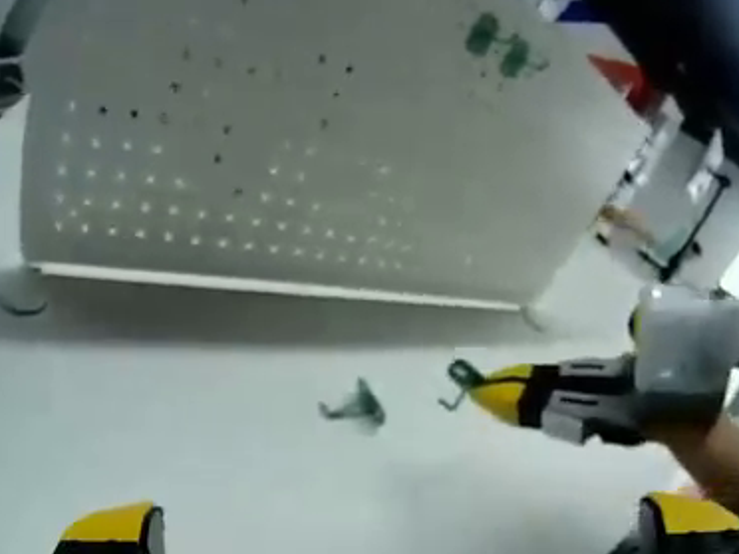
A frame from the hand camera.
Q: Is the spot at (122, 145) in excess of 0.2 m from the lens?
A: yes
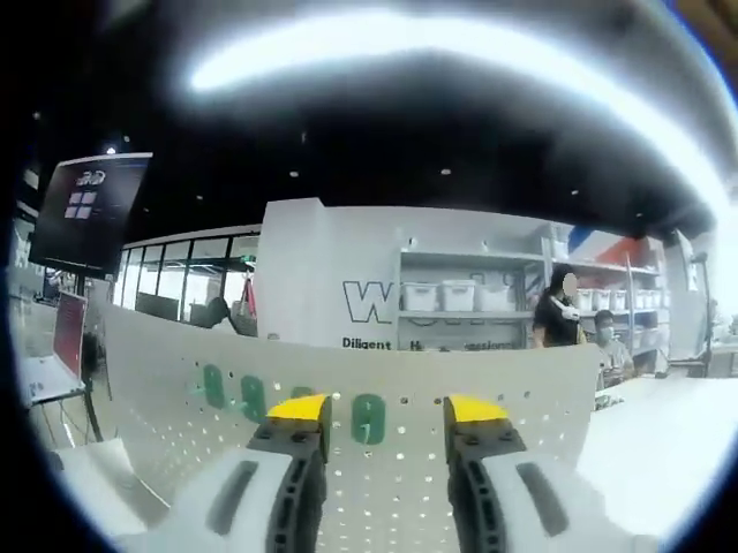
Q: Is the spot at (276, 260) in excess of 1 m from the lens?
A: yes
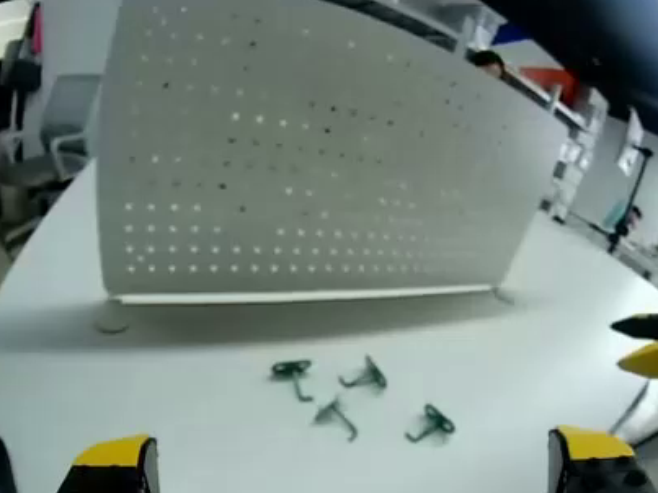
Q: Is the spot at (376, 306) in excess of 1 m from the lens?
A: no
